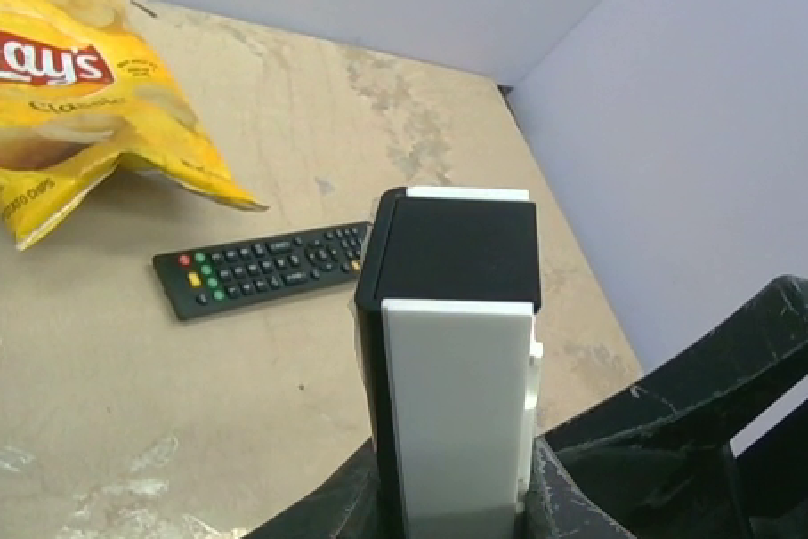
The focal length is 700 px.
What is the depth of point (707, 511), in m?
0.187
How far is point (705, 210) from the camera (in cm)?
77.8
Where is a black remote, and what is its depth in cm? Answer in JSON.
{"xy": [212, 278], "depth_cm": 46.0}
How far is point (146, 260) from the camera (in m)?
0.453
